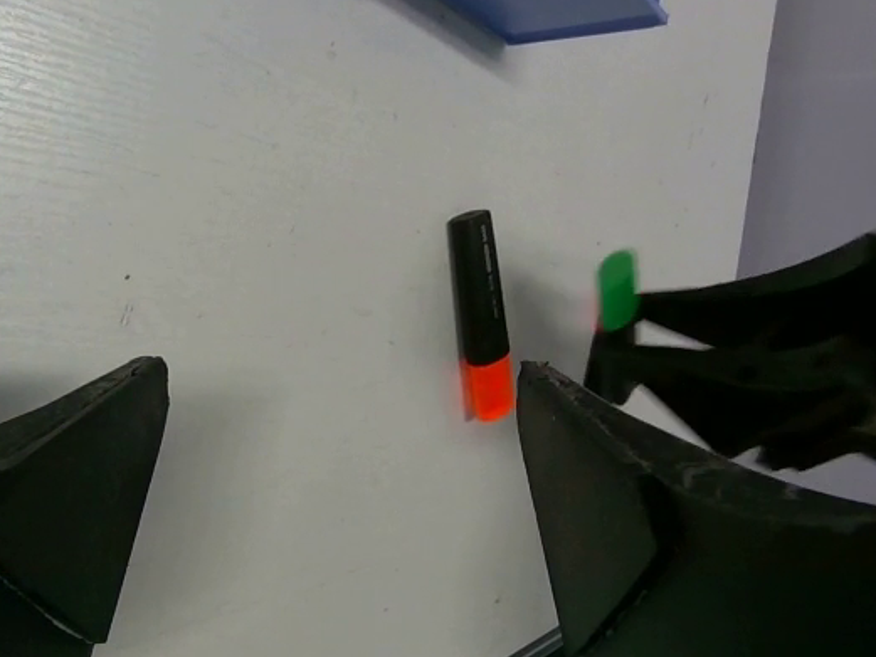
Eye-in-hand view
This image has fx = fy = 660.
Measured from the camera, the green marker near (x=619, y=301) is 327 millimetres away.
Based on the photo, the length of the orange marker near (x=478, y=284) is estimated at 105 millimetres.
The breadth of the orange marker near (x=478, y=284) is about 23 millimetres.
